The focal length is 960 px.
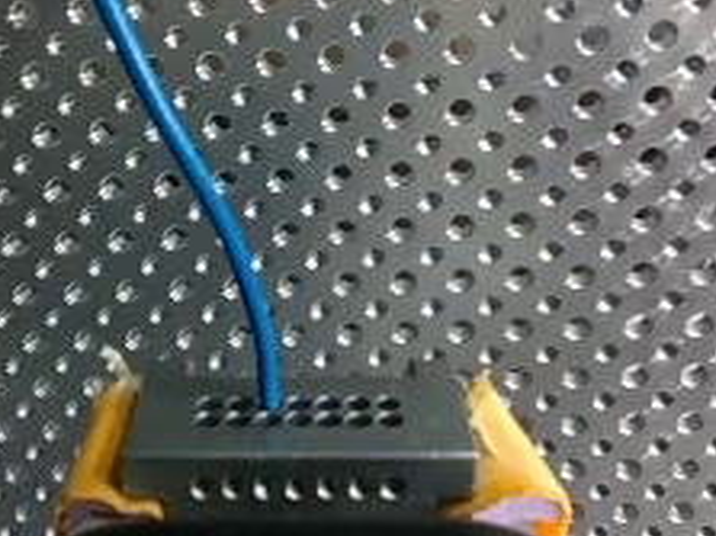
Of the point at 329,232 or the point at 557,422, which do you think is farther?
the point at 557,422

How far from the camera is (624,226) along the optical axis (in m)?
0.331

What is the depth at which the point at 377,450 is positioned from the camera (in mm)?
112

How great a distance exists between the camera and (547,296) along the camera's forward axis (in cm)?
34.6

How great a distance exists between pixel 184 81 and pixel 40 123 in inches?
2.10

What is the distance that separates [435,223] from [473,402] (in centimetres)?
21.0

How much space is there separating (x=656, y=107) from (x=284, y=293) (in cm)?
13.9

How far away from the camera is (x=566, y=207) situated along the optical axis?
32.9 centimetres

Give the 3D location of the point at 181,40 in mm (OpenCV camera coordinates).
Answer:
(-58, -75, 315)

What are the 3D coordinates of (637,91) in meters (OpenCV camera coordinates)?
(0.087, -0.055, 0.313)

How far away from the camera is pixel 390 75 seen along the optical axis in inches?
12.34

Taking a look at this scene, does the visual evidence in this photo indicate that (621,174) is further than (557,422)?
No

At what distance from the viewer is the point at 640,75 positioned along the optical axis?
1.019 feet

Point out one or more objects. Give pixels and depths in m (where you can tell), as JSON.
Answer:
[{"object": "black connector", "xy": [306, 460], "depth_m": 0.111}, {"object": "blue cable", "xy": [165, 133]}]

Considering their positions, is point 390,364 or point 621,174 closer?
point 621,174

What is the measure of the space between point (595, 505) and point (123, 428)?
0.293m

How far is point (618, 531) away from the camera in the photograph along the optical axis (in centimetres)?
38.3

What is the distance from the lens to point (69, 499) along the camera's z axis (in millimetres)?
110
